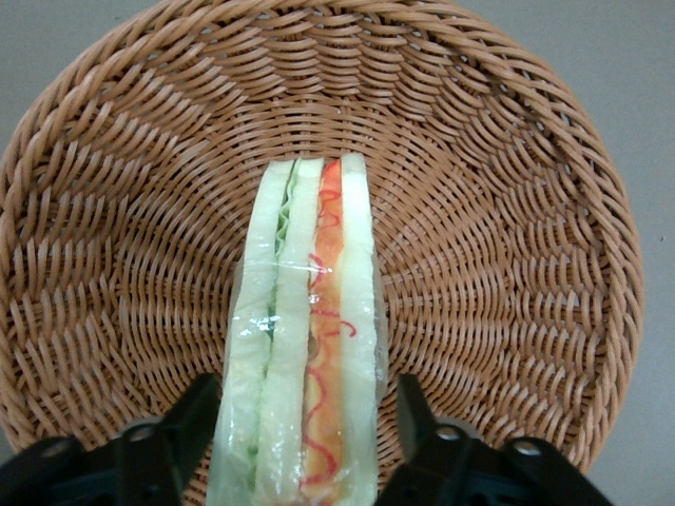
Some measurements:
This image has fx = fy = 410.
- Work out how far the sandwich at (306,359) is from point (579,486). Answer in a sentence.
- The 3D distance between the sandwich at (306,359) and point (579,486) comes to 8.0 cm.
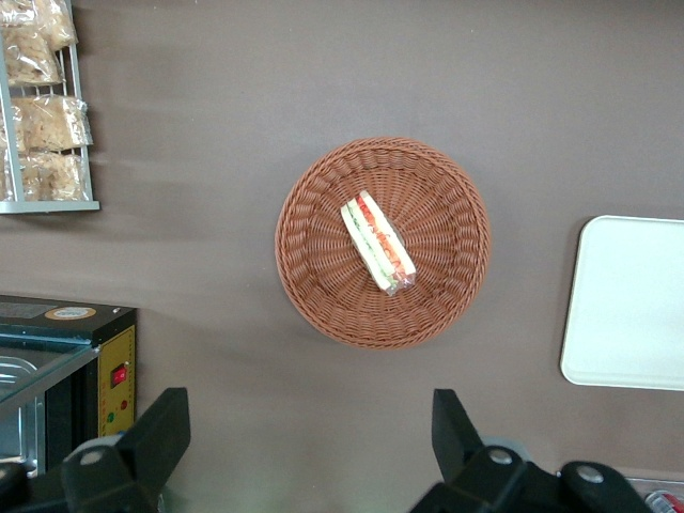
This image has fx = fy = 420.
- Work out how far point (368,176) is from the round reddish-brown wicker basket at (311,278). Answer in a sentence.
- The 3D distance between point (368,176) and the round reddish-brown wicker basket at (311,278) comes to 16.9 cm.
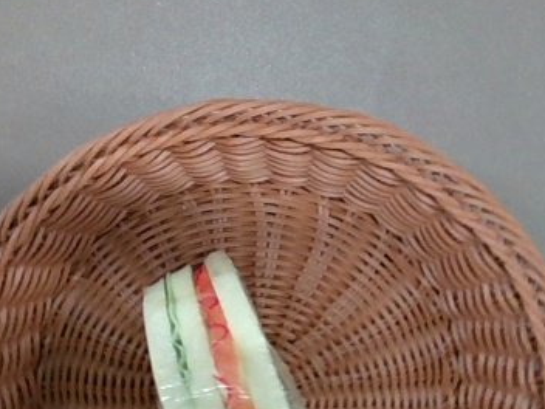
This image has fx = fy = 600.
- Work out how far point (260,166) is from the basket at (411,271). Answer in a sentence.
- The 3D distance between point (260,166) and the basket at (411,271) comes to 9.5 cm.
